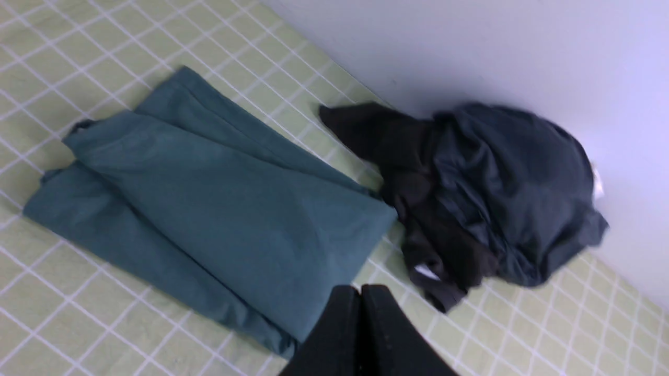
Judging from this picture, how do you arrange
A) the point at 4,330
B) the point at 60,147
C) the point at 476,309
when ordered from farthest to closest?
the point at 476,309, the point at 60,147, the point at 4,330

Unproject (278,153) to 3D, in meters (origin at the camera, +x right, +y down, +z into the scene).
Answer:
(-0.079, -0.051, 0.564)

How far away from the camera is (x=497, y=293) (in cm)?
62.8

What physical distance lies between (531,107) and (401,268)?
25.2 cm

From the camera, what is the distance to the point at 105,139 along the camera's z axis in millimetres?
467

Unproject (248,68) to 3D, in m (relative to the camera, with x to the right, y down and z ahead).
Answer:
(-0.125, -0.166, 0.616)

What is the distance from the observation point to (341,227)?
0.496m

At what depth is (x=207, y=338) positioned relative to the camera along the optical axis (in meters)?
0.467

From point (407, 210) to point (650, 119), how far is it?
0.904ft

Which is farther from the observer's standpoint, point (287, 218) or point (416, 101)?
point (416, 101)

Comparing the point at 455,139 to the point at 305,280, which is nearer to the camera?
the point at 305,280

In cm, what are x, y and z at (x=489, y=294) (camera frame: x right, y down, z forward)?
(19.0, 12.8, 62.3)

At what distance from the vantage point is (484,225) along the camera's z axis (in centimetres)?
55.9

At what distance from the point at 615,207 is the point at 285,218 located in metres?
0.434

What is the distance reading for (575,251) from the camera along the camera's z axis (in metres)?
0.597

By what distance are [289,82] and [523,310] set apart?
0.433 meters

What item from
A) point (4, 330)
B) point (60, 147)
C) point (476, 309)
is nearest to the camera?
point (4, 330)

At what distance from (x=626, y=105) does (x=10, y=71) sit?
670 millimetres

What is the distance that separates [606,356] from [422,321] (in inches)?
11.41

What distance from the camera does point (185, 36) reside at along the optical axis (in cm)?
60.8

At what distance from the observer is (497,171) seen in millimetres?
541

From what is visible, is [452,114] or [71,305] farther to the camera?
[452,114]

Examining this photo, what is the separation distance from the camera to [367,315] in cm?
9.8
